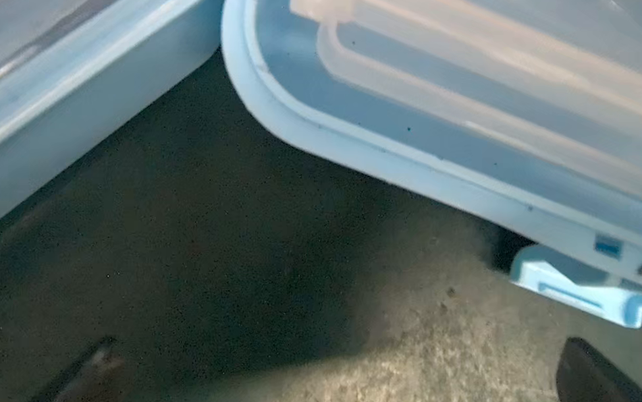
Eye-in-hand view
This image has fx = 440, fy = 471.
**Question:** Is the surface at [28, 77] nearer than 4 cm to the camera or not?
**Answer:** no

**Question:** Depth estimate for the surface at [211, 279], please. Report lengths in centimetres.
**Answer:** It's 15.7 cm away.

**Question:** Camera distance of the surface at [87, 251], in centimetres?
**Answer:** It's 15.3 cm away.

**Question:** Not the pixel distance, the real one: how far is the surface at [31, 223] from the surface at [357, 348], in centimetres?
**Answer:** Roughly 11.5 cm in a straight line.

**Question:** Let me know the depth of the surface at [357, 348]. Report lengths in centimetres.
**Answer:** 16.1 cm from the camera.

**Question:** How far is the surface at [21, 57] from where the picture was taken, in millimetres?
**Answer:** It's about 86 mm away.

